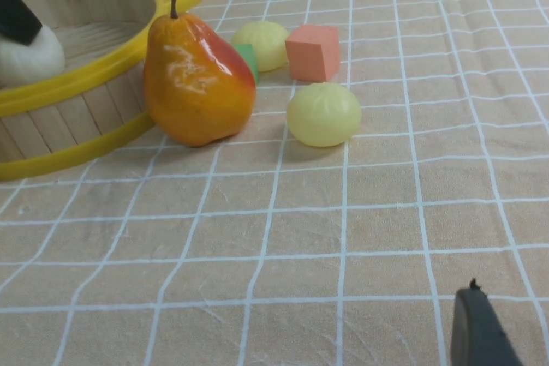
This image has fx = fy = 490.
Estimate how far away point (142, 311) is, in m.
0.285
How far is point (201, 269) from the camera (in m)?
0.304
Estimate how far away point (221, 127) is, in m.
0.379
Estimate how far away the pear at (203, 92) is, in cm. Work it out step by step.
True size ≈ 8.9 cm
Edges: (147, 45), (244, 127)
Size in pixels = √((244 − 147)² + (127 − 45)²) = 127 px
Distance from the camera = focal length × true size ÷ size in pixels = 490 × 8.9 ÷ 127 = 34.3 cm
